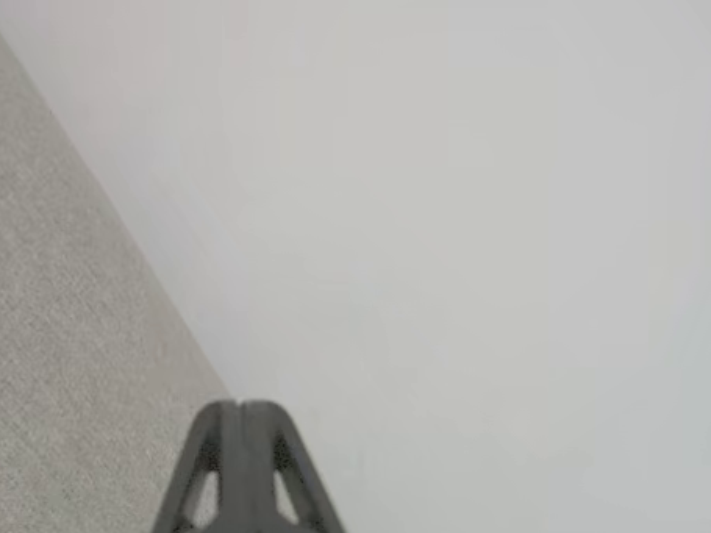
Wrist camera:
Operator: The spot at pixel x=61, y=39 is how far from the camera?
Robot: roughly 0.534 meters
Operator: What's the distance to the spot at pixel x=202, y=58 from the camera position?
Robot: roughly 0.548 meters
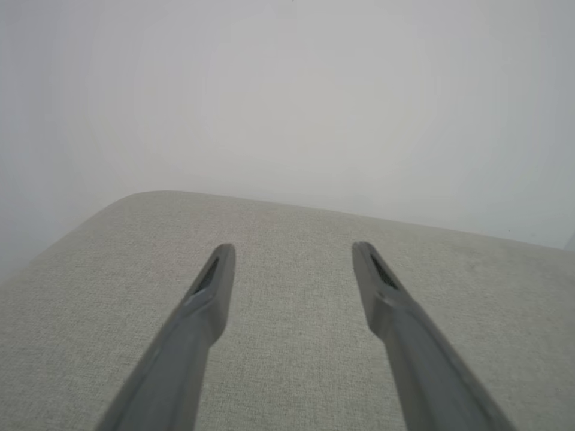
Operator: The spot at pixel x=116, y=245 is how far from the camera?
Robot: roughly 0.363 meters
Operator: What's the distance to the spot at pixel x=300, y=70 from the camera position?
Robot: roughly 0.533 meters
